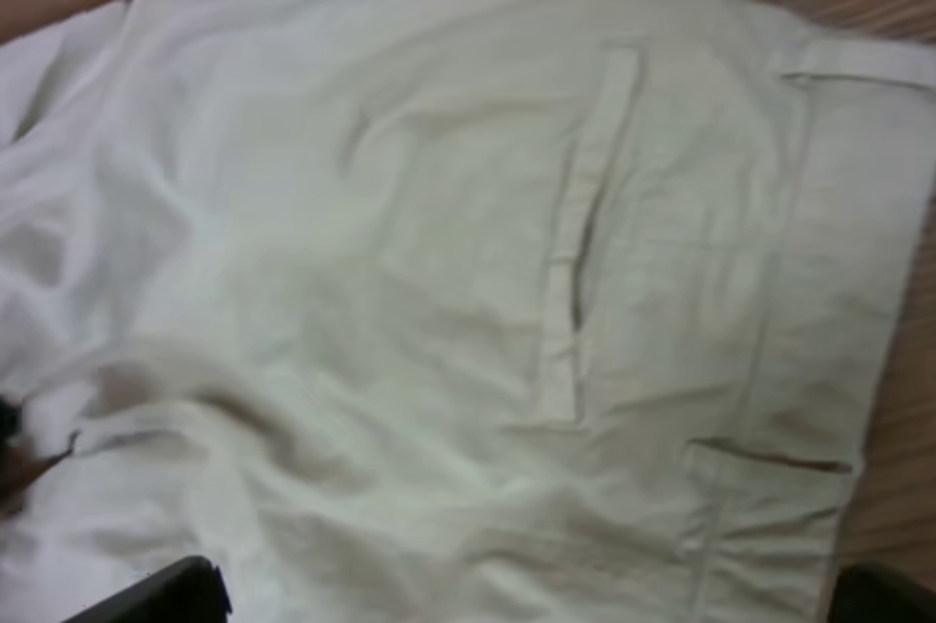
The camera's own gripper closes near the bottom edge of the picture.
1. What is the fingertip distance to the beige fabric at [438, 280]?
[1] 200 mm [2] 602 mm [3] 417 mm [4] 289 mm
[1]
